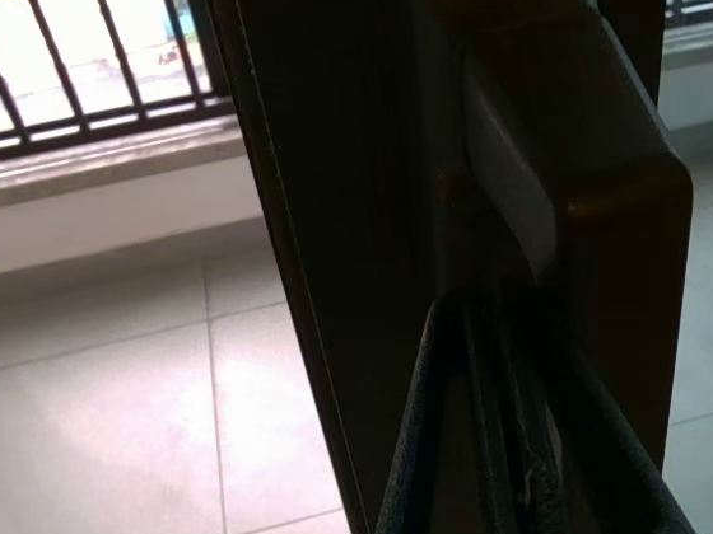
**Question:** Which is closer to the camera if you compare the point at x=75, y=347 and the point at x=237, y=499? Use a full sentence.
**Answer:** For the point at x=75, y=347 versus the point at x=237, y=499, closer to the camera is the point at x=237, y=499.

**Question:** Determine whether the point at x=203, y=340 is located at a distance greater than 0.8 meters from the camera. Reply YES or NO.
**Answer:** YES

**Question:** how far away is the point at x=125, y=151 from the camera in this shot
Use a full sentence.
**Answer:** The distance from the camera to the point at x=125, y=151 is 1.84 meters.

**Question:** How distant is the point at x=75, y=347 from the point at x=237, y=499? Use a full sentence.
**Answer:** Taking depth into account, the point at x=237, y=499 and the point at x=75, y=347 are 0.60 meters apart.

